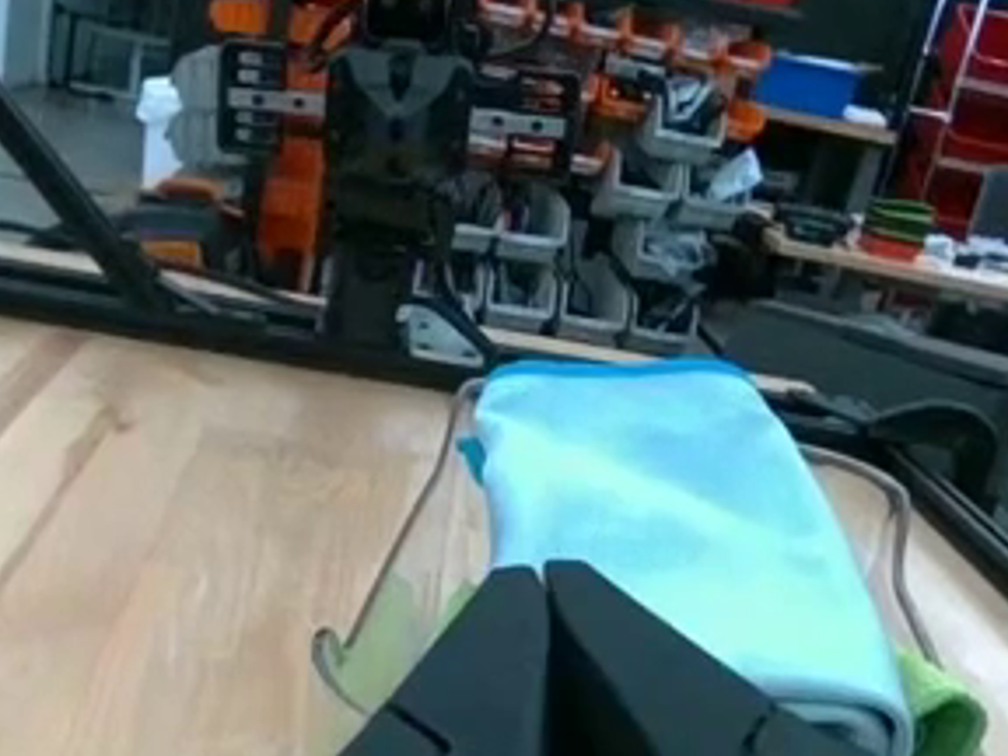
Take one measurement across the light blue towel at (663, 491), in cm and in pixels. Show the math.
True size ~ 14.2 cm
Opposite edges: (480, 394), (873, 603)
Size in pixels = sqrt((873 - 480)**2 + (603 - 394)**2) = 445 px
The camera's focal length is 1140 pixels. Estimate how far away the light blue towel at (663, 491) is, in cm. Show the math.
Distance = focal length * true size / size in pixels = 1140 * 14.2 / 445 = 36.4 cm
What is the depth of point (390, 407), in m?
0.71
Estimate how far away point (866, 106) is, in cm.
383.1
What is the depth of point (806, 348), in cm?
210.7
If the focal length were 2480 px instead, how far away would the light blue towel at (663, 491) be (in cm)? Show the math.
Distance = focal length * true size / size in pixels = 2480 * 14.2 / 445 = 79.1 cm
